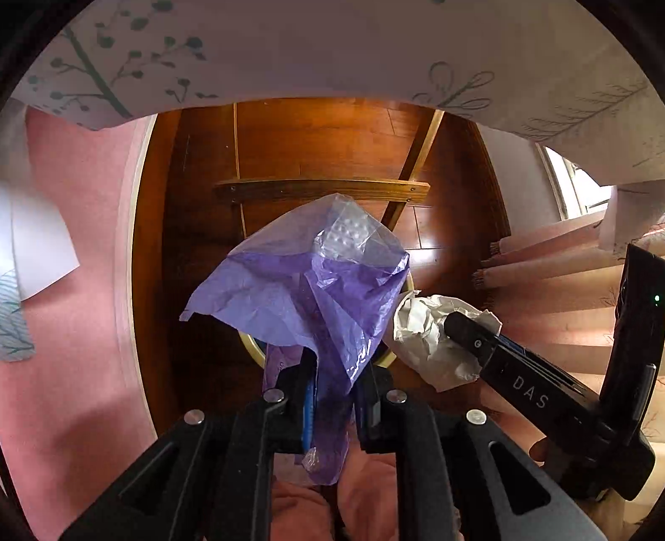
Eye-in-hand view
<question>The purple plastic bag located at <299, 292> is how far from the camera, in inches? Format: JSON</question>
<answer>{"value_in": 4}</answer>
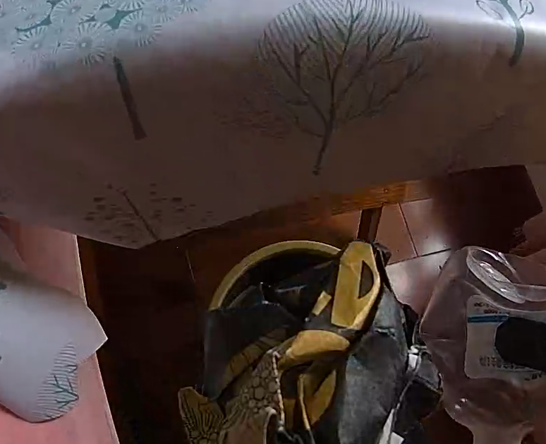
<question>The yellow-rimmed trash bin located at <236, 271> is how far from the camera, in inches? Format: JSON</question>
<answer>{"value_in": 20}</answer>
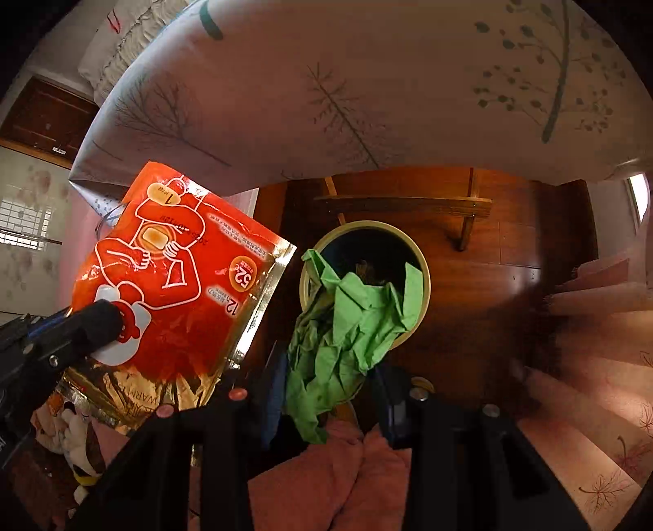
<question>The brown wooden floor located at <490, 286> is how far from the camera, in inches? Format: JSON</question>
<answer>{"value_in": 21}</answer>
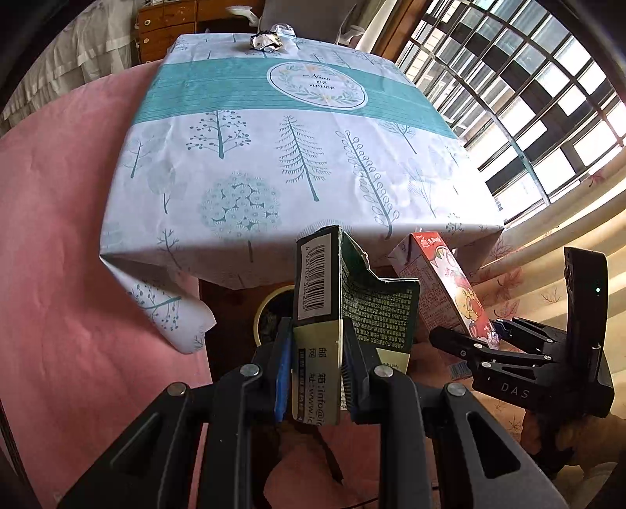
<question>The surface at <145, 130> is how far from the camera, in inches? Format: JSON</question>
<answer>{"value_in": 9}</answer>
